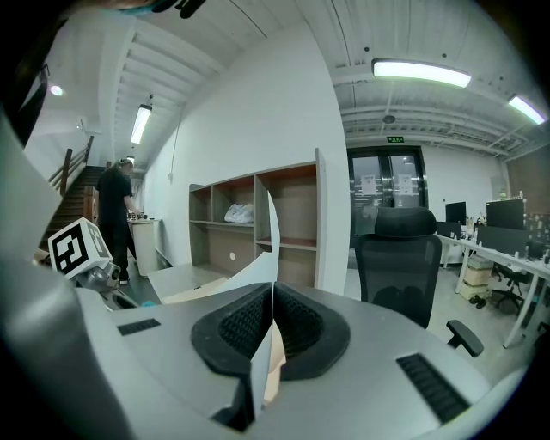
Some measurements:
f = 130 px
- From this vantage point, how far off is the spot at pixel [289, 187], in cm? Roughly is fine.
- Looks like 58 cm.
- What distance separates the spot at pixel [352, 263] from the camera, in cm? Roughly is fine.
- I'd estimate 235 cm.
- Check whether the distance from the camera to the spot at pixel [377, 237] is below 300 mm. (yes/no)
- no
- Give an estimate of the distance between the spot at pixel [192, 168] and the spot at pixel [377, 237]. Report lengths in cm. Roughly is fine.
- About 156 cm.
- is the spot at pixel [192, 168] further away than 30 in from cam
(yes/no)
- yes
